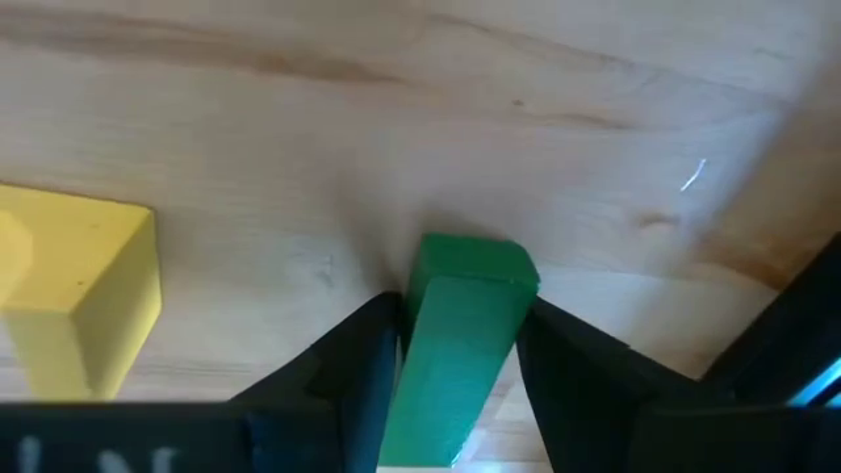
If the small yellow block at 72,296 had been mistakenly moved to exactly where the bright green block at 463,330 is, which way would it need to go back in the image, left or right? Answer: Left.
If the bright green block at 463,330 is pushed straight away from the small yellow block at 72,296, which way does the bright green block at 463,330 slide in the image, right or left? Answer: Right.
